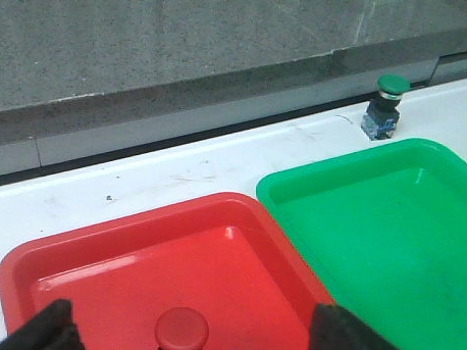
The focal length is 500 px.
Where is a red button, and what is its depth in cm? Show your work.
Position in the image: (182, 327)
Edge pixels: (163, 313), (199, 349)
Apparent span = sqrt((199 - 163)^2 + (349 - 313)^2) = 51 px
Physical span: about 3.7 cm
Distance from the camera = focal length * physical span / apparent span = 500 * 3.7 / 51 = 36.3 cm
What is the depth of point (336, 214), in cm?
55.0
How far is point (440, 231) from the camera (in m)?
0.54
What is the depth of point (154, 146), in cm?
62.9
